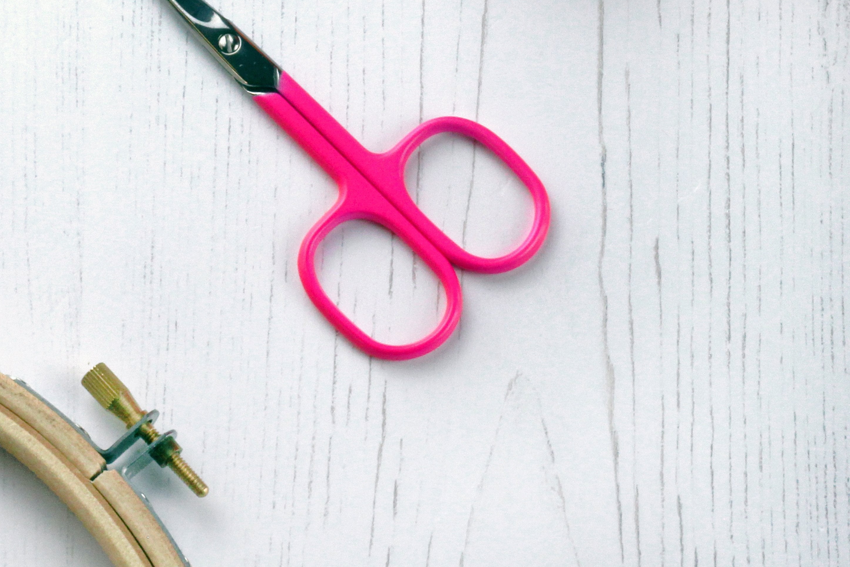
Operator: What's the end-to-end length of the brass tension screw @ (133, 416), in cm? A rough figure will do. Return JSON.
Robot: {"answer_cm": 3}
Operator: Test: the pink scissor handle @ (360, 209) width greater than 1 cm? Return JSON.
Robot: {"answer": true}
Operator: Could you estimate how far the scissors blade @ (215, 31) is from the camera, in cm? A rough figure will do. Return JSON.
Robot: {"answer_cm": 28}
Operator: camera to the brass tension screw @ (133, 416) distance pls
In cm, please. A rough figure will do. Return JSON.
Robot: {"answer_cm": 27}
Operator: Estimate, in the real 3D scene, the distance from the brass tension screw @ (133, 416) to the pink scissor handle @ (360, 209). In cm, please. A rough figure will do. Return JSON.
Robot: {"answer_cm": 5}
Operator: How long would the pink scissor handle @ (360, 209) be if I held it up to a ruler, in cm? A rough figure will do. Return JSON.
Robot: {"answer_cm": 6}
